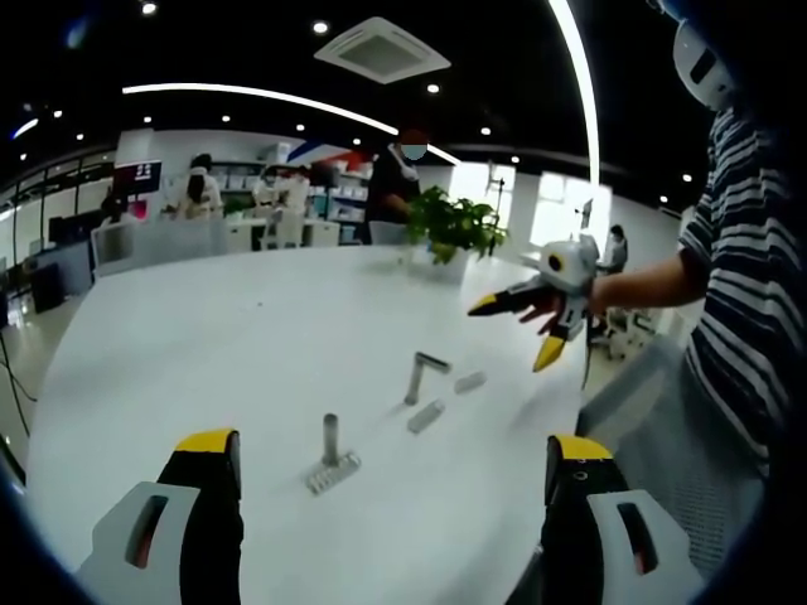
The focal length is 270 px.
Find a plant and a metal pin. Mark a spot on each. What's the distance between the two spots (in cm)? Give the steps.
Plant: at (460, 223), depth ≈ 84.3 cm
Metal pin: at (421, 359), depth ≈ 29.3 cm
Difference in the image plane ≈ 39.5 cm
Depth difference = 84.3 − 29.3 = 55.0 cm
Distance = √(difference in the image plane² + depth difference²) = √(39.5² + 55.0²) = 67.7 cm
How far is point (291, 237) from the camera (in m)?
2.709
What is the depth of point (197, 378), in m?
0.265
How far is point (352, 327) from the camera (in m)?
0.486
